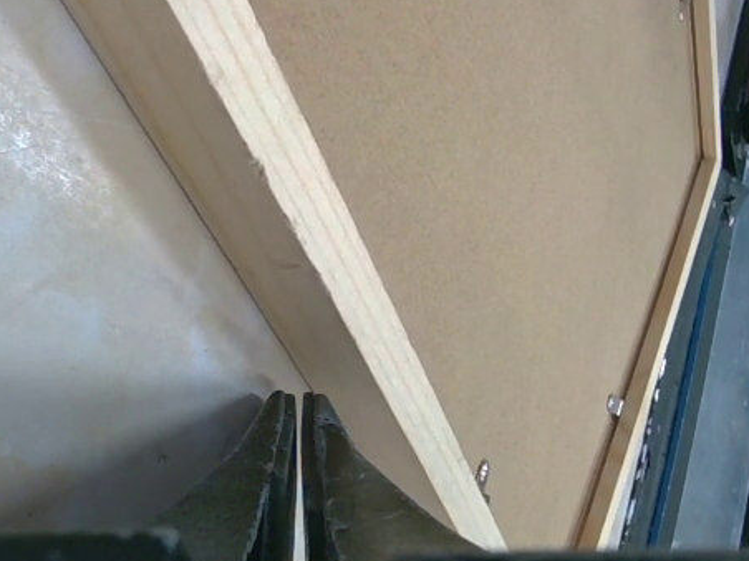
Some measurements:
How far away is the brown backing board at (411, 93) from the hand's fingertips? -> 0.080 meters
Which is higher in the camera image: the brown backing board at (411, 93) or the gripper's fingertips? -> the brown backing board at (411, 93)
